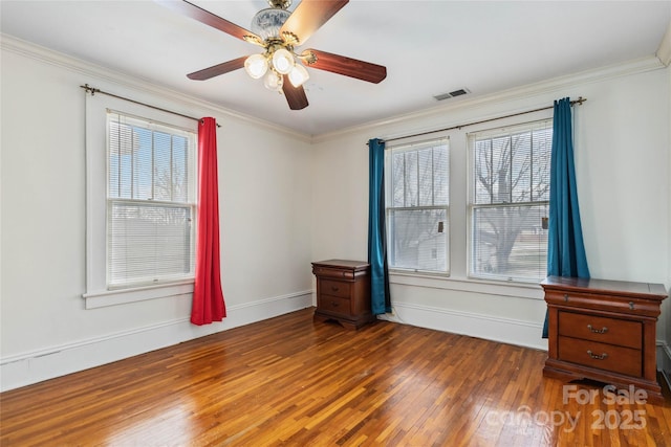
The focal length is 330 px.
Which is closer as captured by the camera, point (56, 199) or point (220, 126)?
point (56, 199)

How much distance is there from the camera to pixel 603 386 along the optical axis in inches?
101

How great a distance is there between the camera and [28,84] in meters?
2.67

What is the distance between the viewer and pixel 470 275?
3814 millimetres

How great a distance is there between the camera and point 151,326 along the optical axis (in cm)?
338

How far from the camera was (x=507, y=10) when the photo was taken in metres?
2.21

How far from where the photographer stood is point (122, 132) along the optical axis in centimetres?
320

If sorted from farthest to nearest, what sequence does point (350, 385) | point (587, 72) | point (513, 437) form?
point (587, 72), point (350, 385), point (513, 437)

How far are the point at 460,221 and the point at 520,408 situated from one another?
2.06 m

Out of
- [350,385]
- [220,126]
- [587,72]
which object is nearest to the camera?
[350,385]

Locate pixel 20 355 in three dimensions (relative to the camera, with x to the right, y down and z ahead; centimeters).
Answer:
(-244, 102, 259)

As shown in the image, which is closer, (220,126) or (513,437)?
(513,437)

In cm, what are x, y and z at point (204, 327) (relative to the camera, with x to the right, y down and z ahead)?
(-149, 119, 382)

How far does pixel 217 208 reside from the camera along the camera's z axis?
3775 mm

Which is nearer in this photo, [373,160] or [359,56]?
[359,56]

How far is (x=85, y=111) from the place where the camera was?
2967 mm

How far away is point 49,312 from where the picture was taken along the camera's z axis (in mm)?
2758

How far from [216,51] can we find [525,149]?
3.10 m

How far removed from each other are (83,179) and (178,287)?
4.52 ft

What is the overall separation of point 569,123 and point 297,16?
2.75m

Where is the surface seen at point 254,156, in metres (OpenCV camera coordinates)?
(-1.07, -0.89, 4.42)

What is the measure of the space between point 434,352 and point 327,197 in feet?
8.81

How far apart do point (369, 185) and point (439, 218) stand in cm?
102
